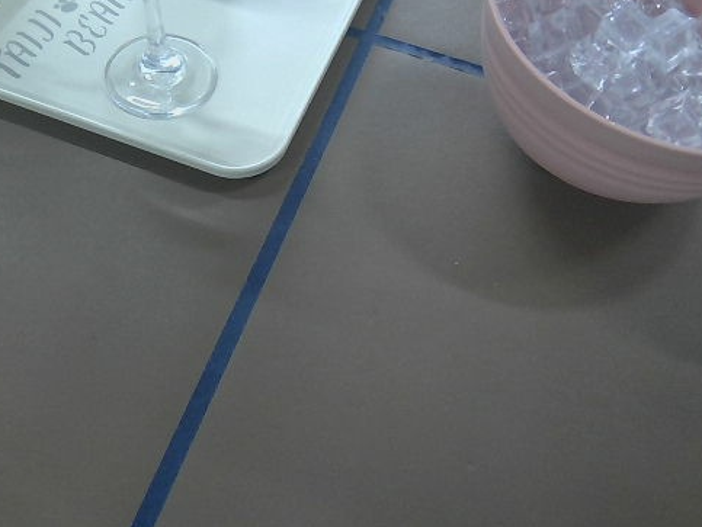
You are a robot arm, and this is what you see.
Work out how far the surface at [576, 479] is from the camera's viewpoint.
About 0.333m from the camera.

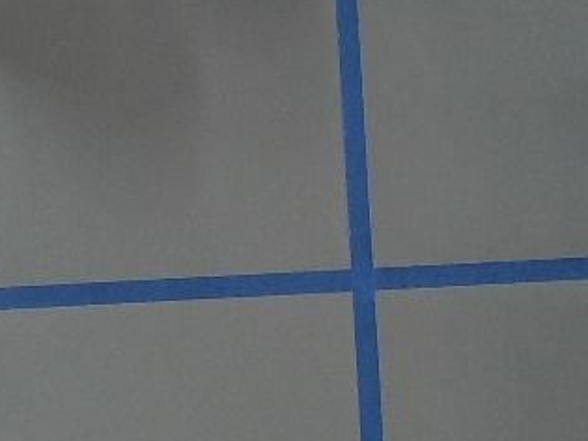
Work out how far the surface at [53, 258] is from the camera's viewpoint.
About 0.385m from the camera.

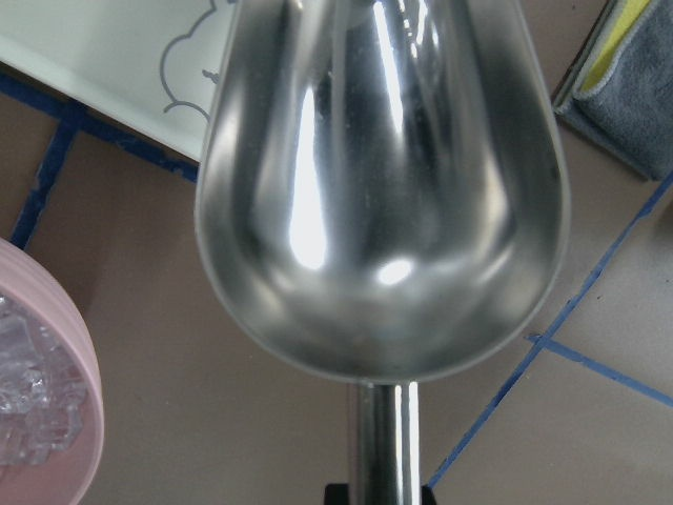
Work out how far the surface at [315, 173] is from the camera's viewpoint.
About 0.135m from the camera.

